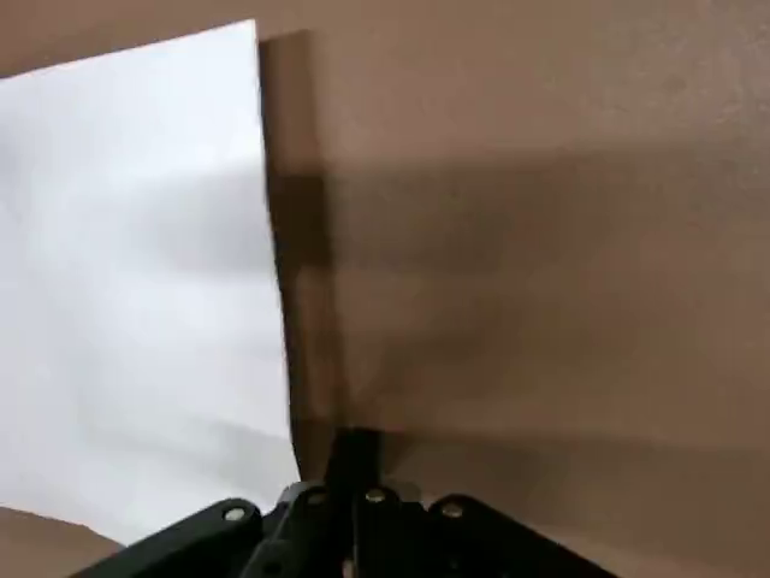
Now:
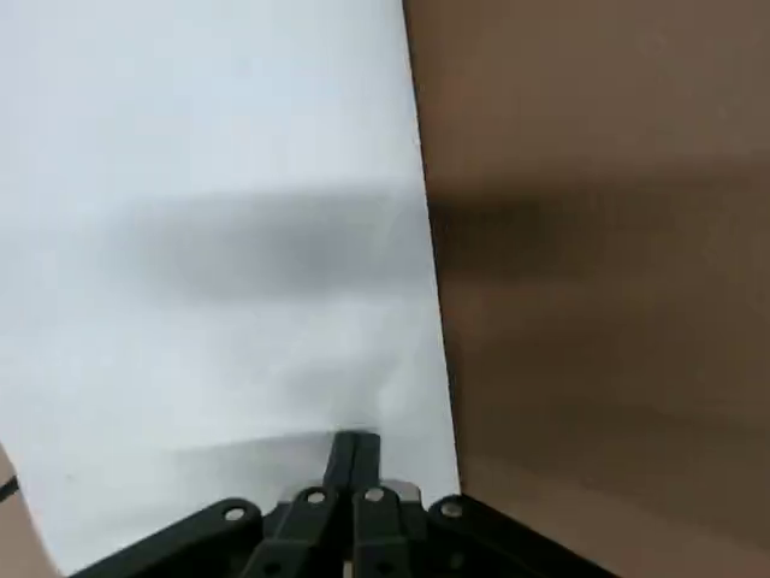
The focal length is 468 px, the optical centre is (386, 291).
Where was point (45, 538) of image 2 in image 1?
out of view
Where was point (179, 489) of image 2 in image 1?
out of view
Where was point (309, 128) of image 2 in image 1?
out of view
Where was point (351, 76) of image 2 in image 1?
out of view
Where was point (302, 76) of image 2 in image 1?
out of view
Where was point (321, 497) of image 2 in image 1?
on the gripper
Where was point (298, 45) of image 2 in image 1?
out of view
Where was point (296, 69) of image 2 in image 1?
out of view
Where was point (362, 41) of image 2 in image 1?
out of view
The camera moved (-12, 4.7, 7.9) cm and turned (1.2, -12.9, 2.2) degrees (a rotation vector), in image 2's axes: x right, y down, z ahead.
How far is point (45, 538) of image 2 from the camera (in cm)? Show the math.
Same point in image 1: out of view, so can't triangulate
Depth: about 16.3 cm
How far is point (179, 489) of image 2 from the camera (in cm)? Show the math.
Same point in image 1: out of view, so can't triangulate
Depth: about 16.1 cm
